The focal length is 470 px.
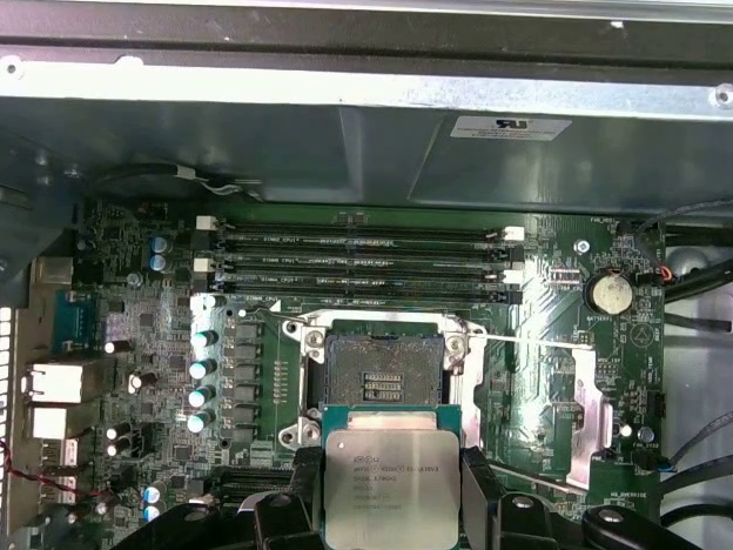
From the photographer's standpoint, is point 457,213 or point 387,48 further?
point 457,213

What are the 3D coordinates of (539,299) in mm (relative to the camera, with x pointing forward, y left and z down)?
(237, -88, 12)

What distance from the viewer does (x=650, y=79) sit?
0.089 meters

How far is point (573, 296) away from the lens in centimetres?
23.8

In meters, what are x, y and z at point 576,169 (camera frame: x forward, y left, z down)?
(0.167, -0.075, -0.038)

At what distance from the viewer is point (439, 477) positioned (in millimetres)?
145

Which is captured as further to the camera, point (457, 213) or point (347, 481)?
point (457, 213)

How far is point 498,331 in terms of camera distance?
23.7cm

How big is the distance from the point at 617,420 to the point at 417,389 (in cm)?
10.3

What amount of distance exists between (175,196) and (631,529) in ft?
0.734

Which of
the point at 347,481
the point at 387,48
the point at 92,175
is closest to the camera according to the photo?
the point at 387,48

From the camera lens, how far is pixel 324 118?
0.126 m

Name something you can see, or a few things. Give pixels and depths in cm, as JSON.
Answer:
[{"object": "open socket", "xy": [382, 369], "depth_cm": 23.3}, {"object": "motherboard", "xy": [553, 349], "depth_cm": 23.7}, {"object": "cpu", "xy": [392, 485], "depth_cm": 14.5}]

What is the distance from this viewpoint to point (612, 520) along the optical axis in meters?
0.102

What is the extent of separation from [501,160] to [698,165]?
0.213 feet

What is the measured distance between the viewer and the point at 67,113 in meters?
0.128

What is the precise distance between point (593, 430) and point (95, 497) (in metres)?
0.235

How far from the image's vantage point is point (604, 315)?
23.8 cm
